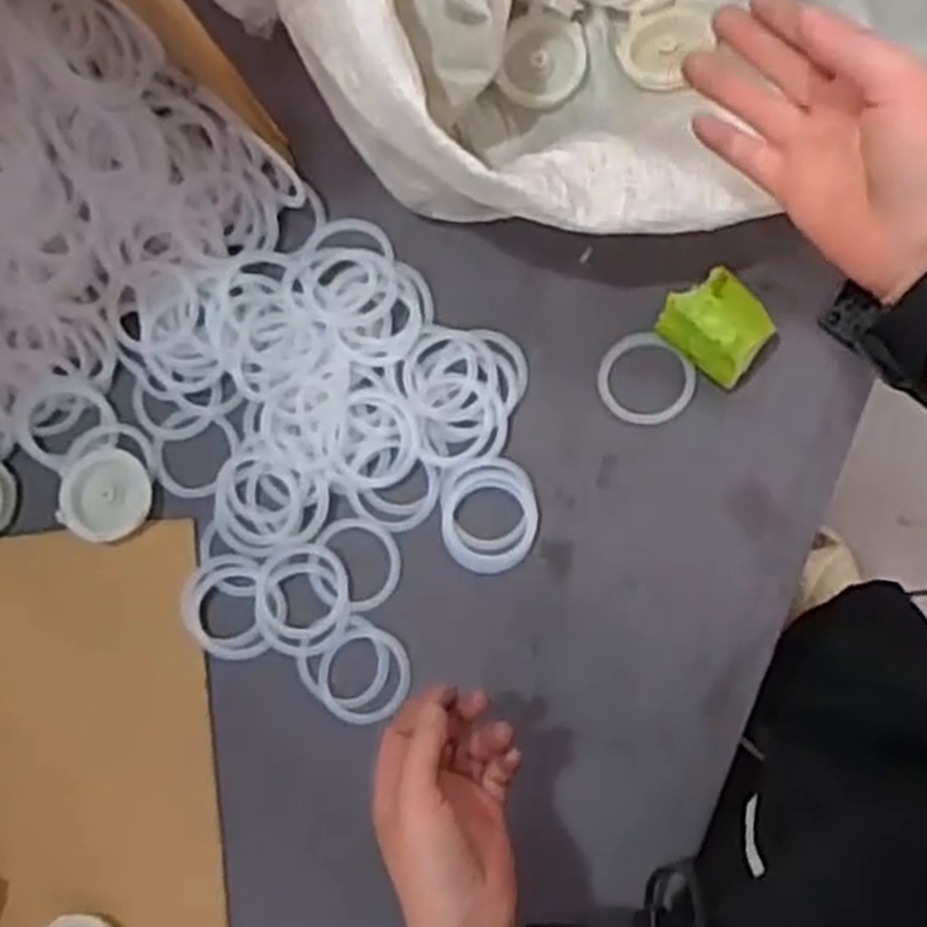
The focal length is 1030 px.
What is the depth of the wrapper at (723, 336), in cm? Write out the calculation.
Edge pixels: (670, 293), (752, 368)
Real span ≈ 6.6 cm
Span in pixels = √((752 − 670)² + (368 − 293)²) = 111 px
Distance from the camera = focal length × real span / span in pixels = 1030 × 6.6 / 111 = 61.2 cm
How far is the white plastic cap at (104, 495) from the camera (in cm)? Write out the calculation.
Edge pixels: (105, 447), (104, 544)
Real span ≈ 6.1 cm
Span in pixels = √((105 − 104)² + (544 − 447)²) = 97 px
Distance from the camera = focal length × real span / span in pixels = 1030 × 6.1 / 97 = 64.8 cm
